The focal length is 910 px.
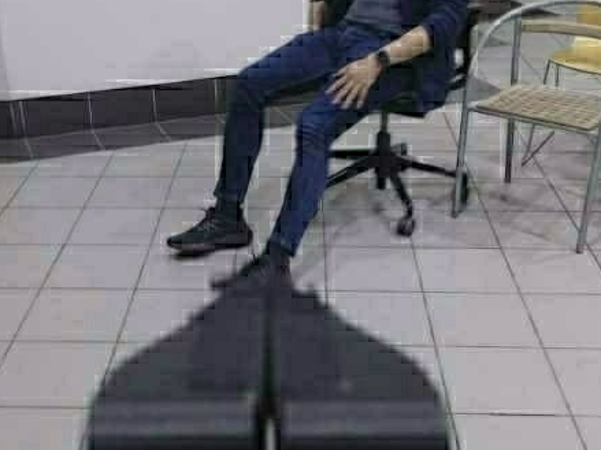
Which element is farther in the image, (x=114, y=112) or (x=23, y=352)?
(x=114, y=112)

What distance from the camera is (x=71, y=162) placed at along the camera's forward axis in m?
3.294

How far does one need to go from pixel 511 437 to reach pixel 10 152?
86.72 inches

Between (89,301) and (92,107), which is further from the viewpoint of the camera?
(92,107)

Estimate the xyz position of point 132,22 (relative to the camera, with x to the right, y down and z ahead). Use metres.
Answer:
(-0.626, -0.753, 3.405)

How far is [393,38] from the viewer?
8.673 ft

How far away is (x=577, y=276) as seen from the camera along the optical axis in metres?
2.551

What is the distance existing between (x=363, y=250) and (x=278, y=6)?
1.279 metres

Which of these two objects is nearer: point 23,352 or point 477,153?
point 23,352

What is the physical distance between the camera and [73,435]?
6.437 ft

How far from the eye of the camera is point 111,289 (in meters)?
2.513

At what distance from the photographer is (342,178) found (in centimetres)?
301.0

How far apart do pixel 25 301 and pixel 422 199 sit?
4.283 feet

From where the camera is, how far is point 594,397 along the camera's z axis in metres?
2.069

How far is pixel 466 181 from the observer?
9.572 feet

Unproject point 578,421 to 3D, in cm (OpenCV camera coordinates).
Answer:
(61.3, 43.5, 199.5)

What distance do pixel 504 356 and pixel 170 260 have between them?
1.004m

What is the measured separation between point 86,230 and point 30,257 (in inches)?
8.43

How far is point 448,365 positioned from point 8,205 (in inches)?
62.62

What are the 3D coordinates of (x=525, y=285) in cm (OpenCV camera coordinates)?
(61.9, 16.7, 251.4)

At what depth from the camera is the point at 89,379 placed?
214.4 cm
